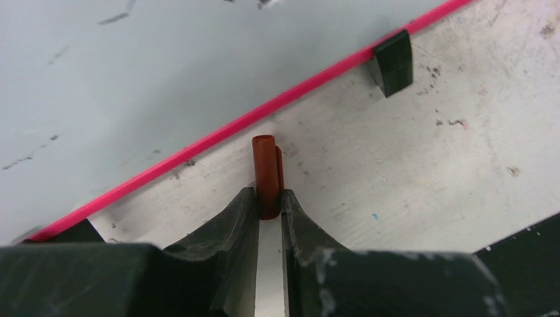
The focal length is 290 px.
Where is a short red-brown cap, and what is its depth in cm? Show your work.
Position in the image: (265, 162)
Endpoints: (265, 134), (272, 219)
Apparent size = √((272 − 265)² + (219 − 134)²) = 85 px
True size ≈ 4.1 cm
Distance from the camera = focal length × true size / apparent size = 290 × 4.1 / 85 = 14.0 cm
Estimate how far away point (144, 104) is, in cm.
8.7
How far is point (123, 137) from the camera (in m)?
0.093
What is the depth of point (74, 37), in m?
0.067
